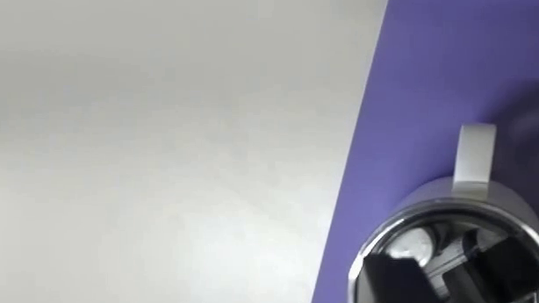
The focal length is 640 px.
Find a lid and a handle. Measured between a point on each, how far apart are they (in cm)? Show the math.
Lid: at (466, 235), depth ≈ 26.6 cm
Handle: at (474, 154), depth ≈ 26.5 cm
Offset across the image ≈ 3.4 cm
Depth offset = 26.6 - 26.5 = 0.1 cm
Distance = sqrt(offset across the image^2 + depth offset^2) = sqrt(3.4^2 + 0.1^2) = 3.4 cm
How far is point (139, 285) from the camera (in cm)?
42.4
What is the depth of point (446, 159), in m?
0.35
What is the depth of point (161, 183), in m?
0.41
